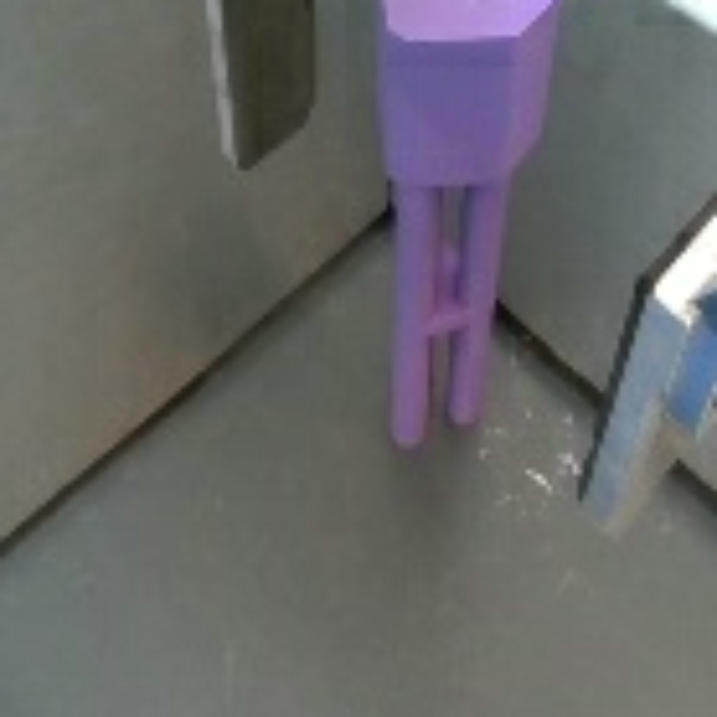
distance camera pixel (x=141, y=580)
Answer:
Roughly 12.5 in
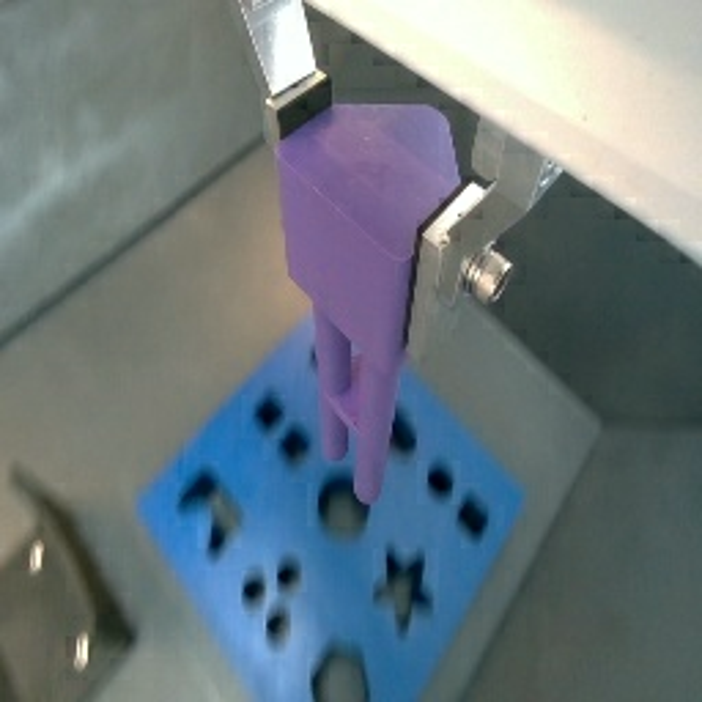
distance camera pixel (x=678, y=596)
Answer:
Roughly 11.5 in
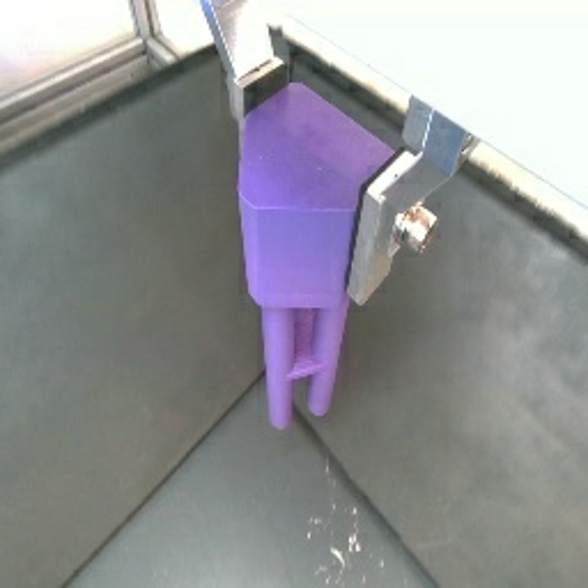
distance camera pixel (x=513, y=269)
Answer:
Roughly 9.9 in
